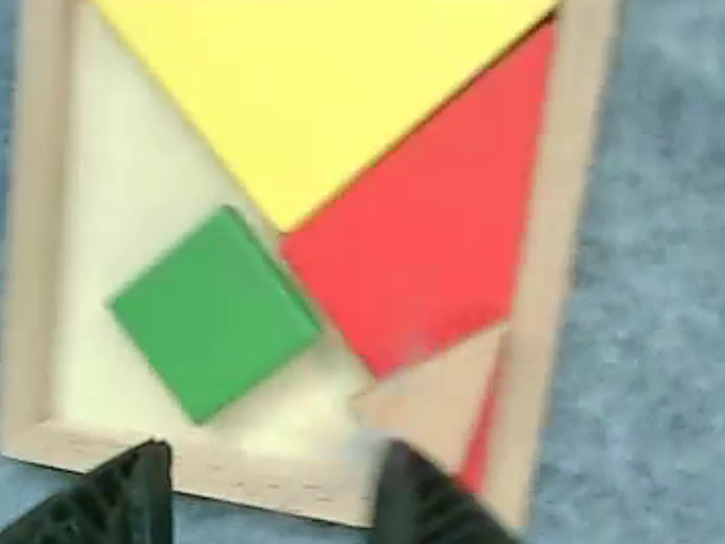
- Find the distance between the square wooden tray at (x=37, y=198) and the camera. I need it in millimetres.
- 208 mm
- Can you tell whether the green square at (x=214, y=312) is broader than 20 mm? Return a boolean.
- true
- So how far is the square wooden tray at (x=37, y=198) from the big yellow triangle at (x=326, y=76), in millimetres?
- 71 mm
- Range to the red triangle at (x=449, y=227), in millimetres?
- 183 mm
